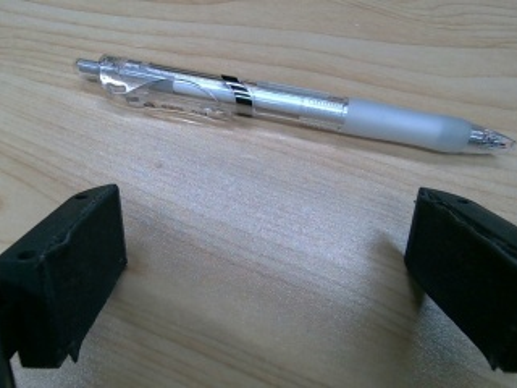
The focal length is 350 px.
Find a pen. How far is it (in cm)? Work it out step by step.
Location: (155, 86)
Opposite edges: (79, 73), (513, 146)
Span in the image = sqrt((513 - 79)^2 + (146 - 73)^2) = 440 px
True span: about 14.6 cm
Distance = focal length * true span / span in the image = 350 * 14.6 / 440 = 11.6 cm
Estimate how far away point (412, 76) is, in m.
0.13
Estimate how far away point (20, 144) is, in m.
0.12
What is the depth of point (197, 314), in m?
0.09
